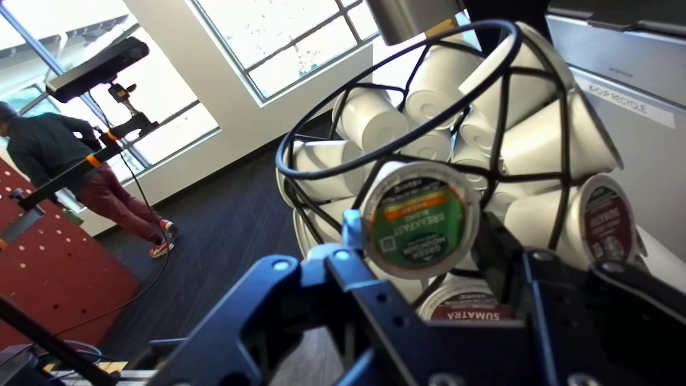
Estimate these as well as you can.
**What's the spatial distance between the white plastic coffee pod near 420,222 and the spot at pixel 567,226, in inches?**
3.4 in

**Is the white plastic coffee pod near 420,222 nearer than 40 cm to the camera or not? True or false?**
true

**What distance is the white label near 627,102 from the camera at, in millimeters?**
The camera is 286 mm from the white label near 627,102.

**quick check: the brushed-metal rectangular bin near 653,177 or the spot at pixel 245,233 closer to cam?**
The brushed-metal rectangular bin near 653,177 is in front.

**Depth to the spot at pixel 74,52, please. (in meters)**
Approximately 4.115 m.

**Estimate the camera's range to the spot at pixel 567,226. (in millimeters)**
The depth is 194 mm.

